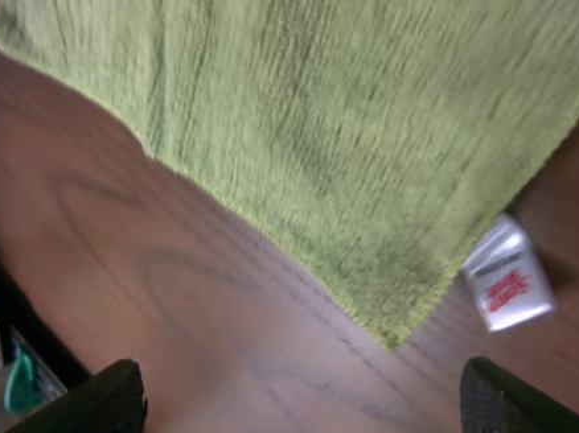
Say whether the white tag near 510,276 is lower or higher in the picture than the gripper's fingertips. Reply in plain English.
The white tag near 510,276 is higher in the picture.
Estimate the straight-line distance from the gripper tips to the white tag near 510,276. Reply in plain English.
The fingertips are 77 millimeters from the white tag near 510,276.
